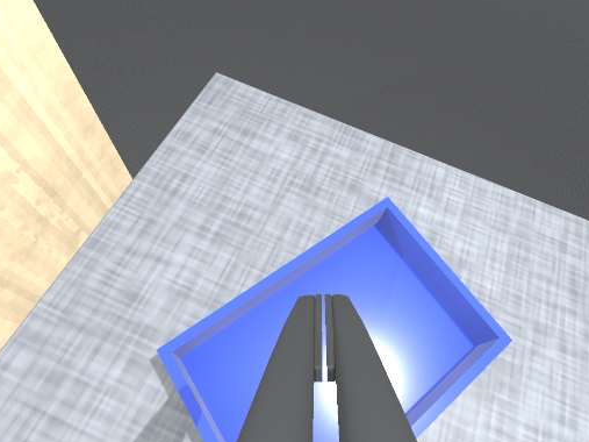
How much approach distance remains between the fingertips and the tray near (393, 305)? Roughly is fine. roughly 22 centimeters
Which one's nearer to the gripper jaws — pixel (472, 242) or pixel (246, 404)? pixel (246, 404)
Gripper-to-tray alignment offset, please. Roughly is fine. right: 6 centimeters, down: 12 centimeters
